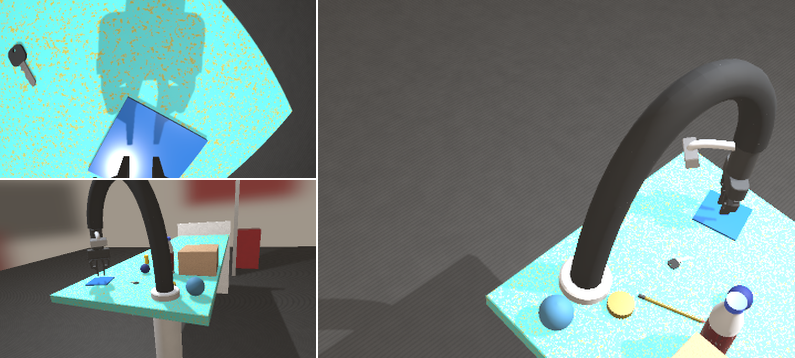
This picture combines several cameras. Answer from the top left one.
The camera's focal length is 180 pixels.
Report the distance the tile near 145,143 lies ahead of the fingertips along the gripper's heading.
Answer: Close to 0.9 in.
